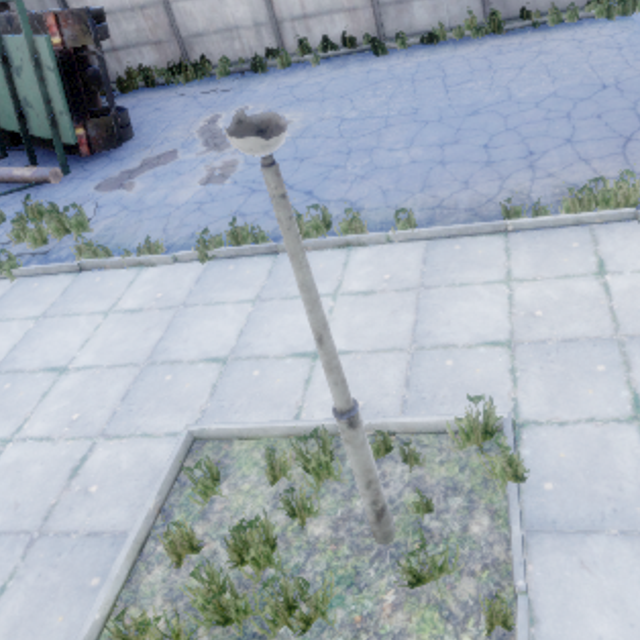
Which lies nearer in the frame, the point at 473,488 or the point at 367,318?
the point at 473,488

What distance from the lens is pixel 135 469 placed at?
6424 mm

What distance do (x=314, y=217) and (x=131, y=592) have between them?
4.84 meters

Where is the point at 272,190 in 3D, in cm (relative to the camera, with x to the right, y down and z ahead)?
(-24, -69, 338)

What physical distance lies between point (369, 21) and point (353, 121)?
548 centimetres

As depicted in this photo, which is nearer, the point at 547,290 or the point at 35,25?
the point at 547,290

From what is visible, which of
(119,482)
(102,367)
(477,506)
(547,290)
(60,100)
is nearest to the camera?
(477,506)

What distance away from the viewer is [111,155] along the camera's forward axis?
44.3 ft

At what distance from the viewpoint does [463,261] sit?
24.8 feet

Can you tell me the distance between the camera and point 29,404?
7.61m

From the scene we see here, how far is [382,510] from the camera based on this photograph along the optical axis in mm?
4912

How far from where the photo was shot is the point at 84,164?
1348 cm

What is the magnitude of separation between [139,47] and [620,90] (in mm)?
13090

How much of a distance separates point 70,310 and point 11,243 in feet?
9.97

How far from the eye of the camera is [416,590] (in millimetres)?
4800

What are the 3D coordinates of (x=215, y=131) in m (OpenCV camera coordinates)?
(-2.13, -3.95, 13.26)

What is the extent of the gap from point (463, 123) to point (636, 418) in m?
6.82

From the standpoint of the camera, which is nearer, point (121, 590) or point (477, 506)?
point (477, 506)

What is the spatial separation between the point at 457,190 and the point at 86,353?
5.16 meters

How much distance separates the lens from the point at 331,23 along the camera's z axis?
629 inches

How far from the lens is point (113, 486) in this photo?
6.34 meters

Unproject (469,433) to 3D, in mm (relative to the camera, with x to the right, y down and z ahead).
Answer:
(1254, 882, 5481)

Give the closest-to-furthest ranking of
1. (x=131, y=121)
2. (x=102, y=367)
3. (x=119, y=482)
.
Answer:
(x=119, y=482) < (x=102, y=367) < (x=131, y=121)
